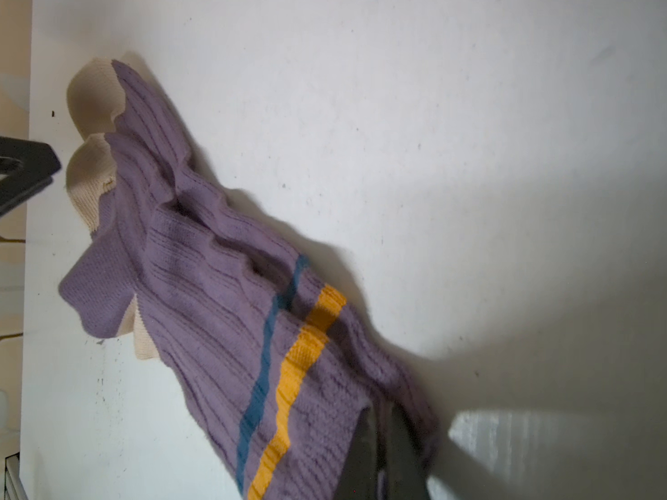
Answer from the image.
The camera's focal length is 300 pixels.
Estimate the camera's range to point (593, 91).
~6.2 cm
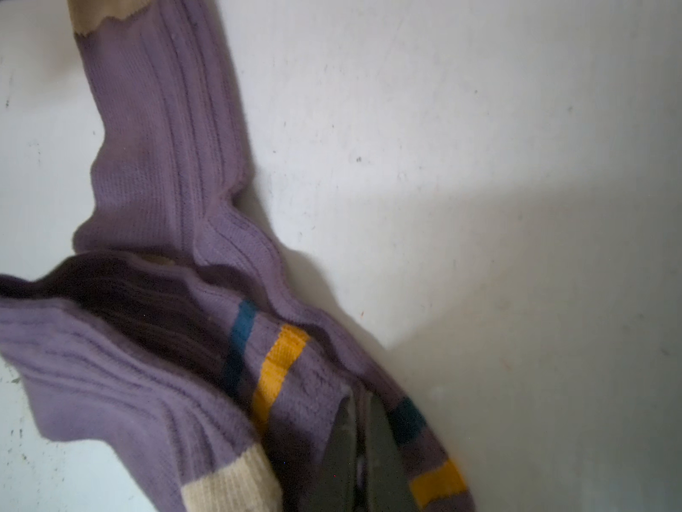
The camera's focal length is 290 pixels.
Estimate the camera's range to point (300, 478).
~10.3 cm
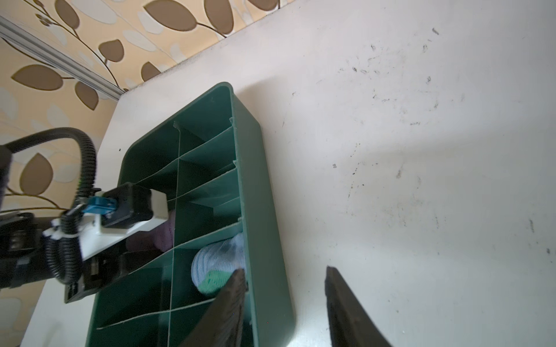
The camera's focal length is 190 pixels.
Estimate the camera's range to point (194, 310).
~21.1 cm
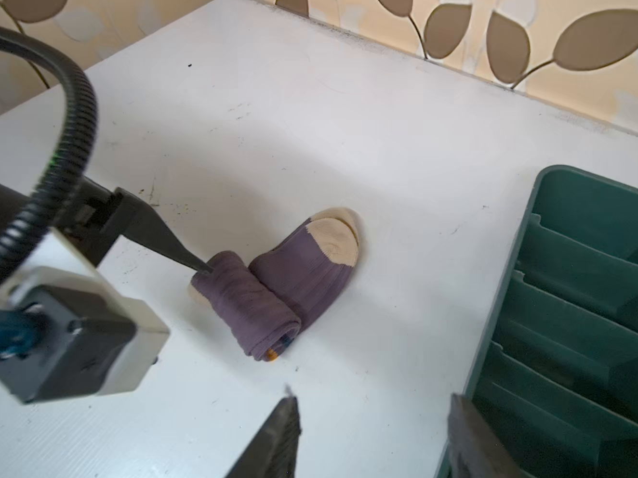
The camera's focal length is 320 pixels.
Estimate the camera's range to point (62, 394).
~13.8 cm
